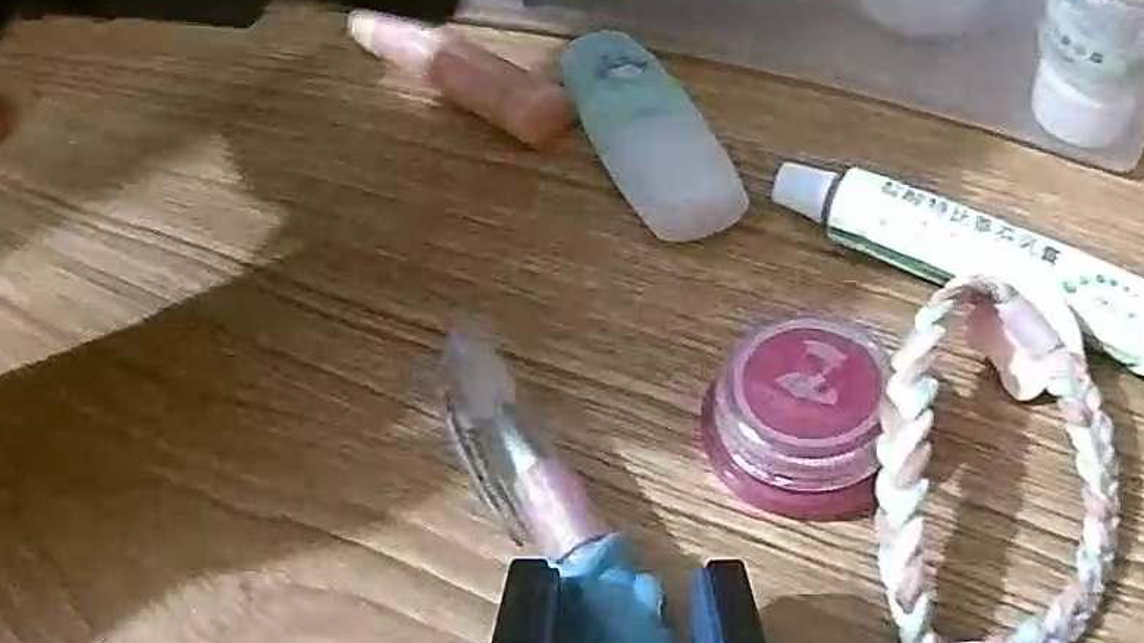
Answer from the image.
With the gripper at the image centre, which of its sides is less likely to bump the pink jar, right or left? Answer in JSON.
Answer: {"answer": "left"}
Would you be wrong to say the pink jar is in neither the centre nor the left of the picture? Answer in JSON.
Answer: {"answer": "no"}
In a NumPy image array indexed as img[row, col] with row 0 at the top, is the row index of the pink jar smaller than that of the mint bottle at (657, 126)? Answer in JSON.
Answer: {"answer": "no"}
